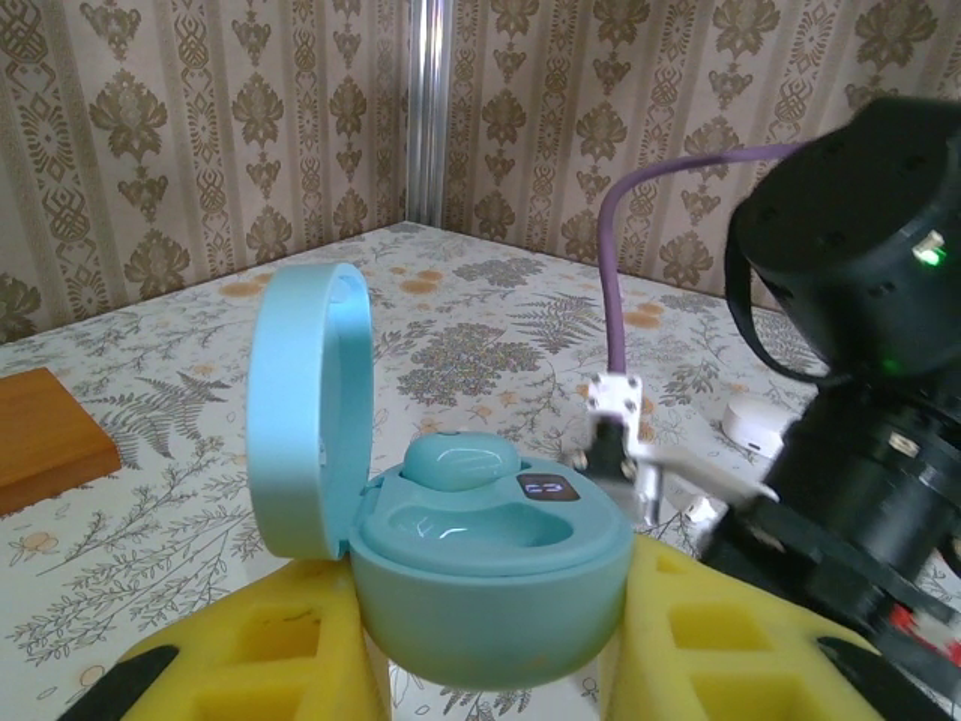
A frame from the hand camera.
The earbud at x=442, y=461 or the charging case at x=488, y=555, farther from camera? the earbud
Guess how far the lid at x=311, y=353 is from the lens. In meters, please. 0.063 m
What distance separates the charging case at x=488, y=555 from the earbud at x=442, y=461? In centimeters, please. 2.8 cm
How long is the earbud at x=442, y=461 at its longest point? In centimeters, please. 1.9 cm
